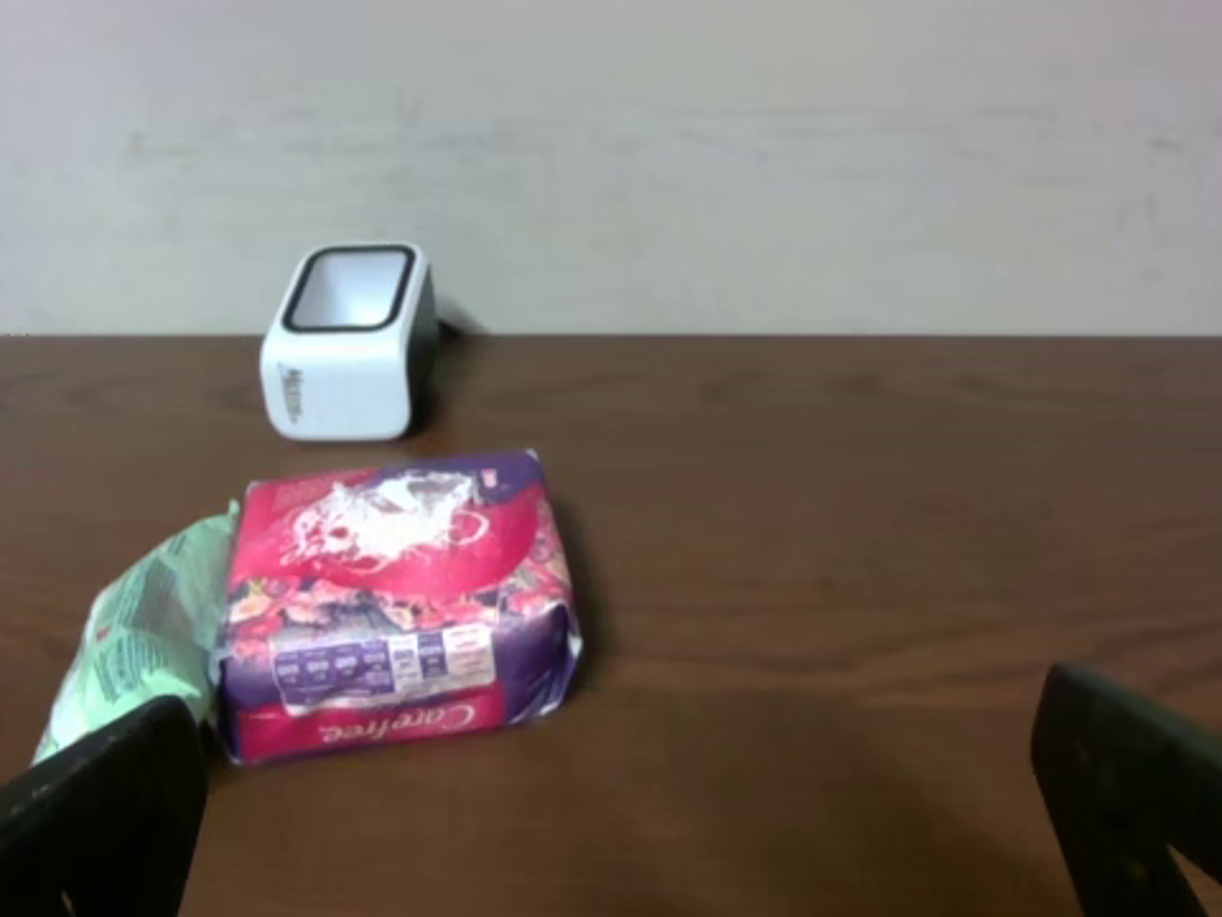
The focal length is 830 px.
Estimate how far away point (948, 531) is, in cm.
39.6
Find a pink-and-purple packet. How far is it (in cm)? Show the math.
Pixel: (398, 627)
Edges: (222, 628), (567, 577)
Apparent size = √((567 - 222)² + (628 - 577)²) = 349 px
True size ≈ 12.0 cm
Distance from the camera = focal length × true size / apparent size = 830 × 12.0 / 349 = 28.5 cm
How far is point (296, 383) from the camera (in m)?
0.472
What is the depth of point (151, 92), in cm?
55.6
